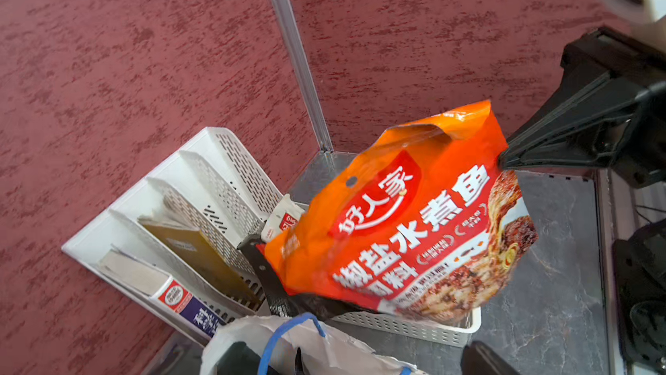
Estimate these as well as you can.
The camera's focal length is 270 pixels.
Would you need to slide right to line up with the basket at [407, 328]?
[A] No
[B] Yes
[B] Yes
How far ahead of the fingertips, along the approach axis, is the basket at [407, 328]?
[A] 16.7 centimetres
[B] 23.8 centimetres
[B] 23.8 centimetres
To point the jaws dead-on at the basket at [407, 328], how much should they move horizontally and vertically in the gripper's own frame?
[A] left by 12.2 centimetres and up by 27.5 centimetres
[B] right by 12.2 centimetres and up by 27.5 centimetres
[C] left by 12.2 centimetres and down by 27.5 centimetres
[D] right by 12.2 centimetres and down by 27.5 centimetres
[D] right by 12.2 centimetres and down by 27.5 centimetres
